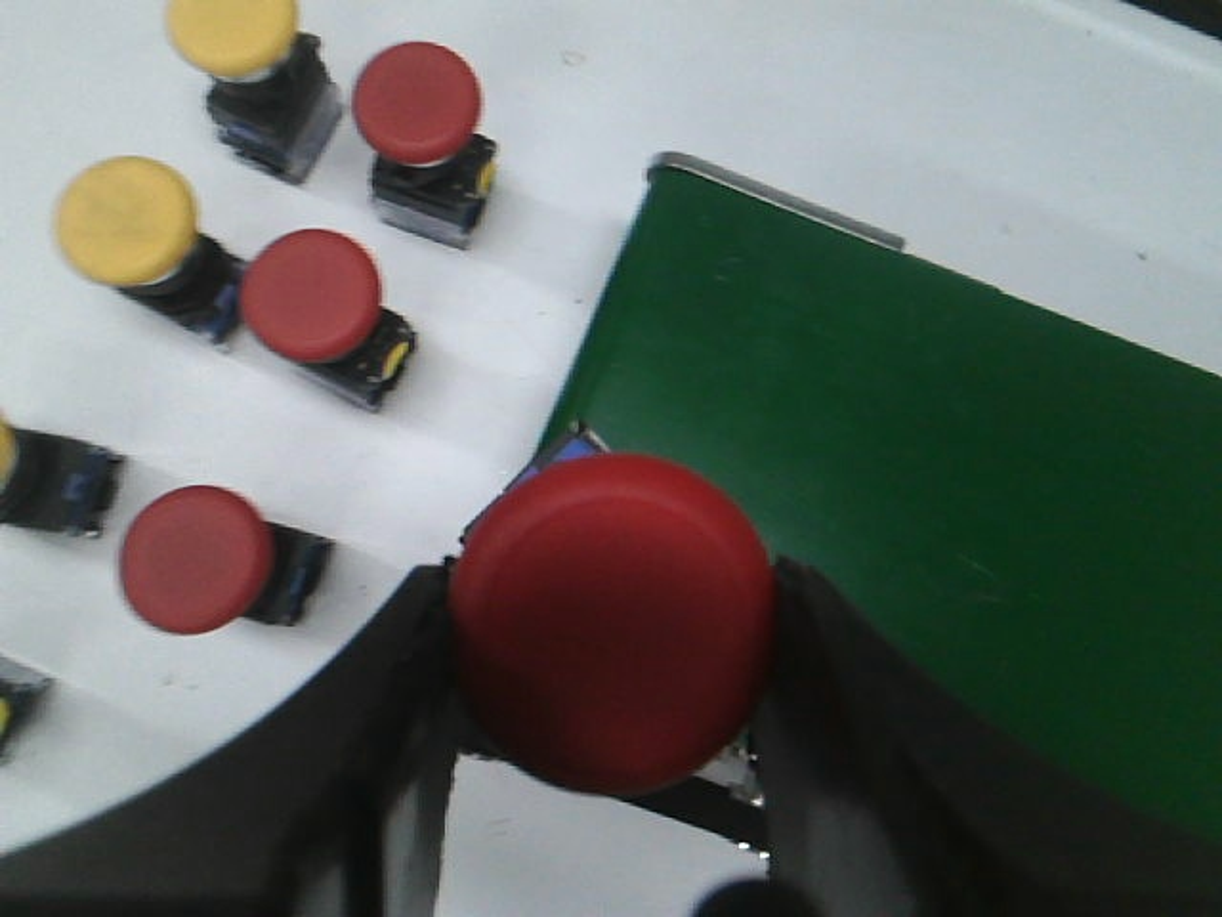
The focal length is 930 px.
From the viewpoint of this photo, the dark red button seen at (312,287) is 26 centimeters away.
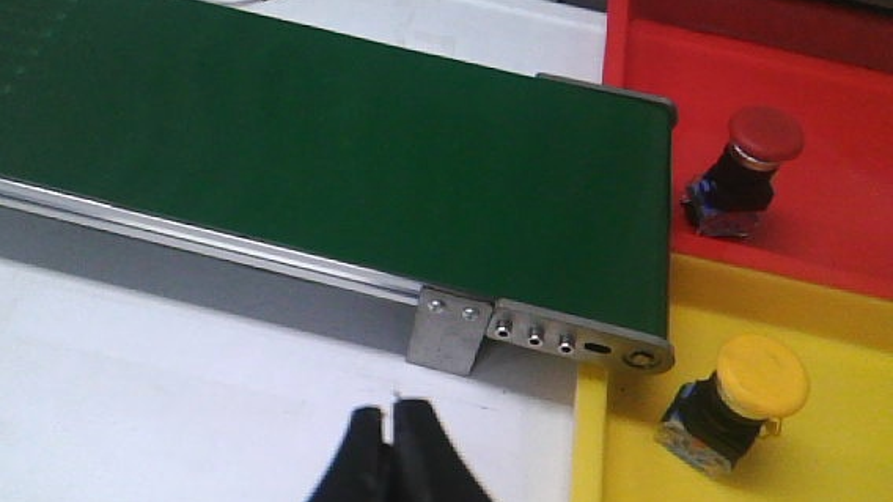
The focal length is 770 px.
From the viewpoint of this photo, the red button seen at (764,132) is 40 centimeters away.
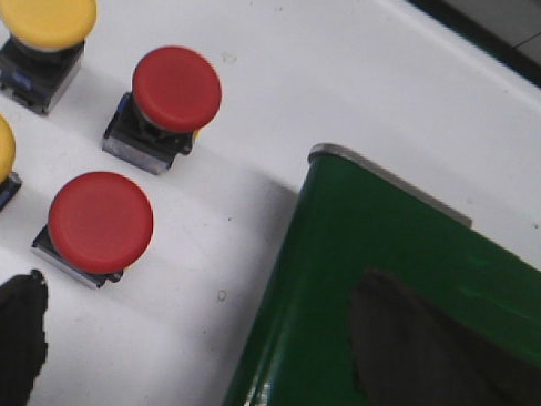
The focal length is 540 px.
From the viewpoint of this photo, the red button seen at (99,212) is 20 centimeters away.
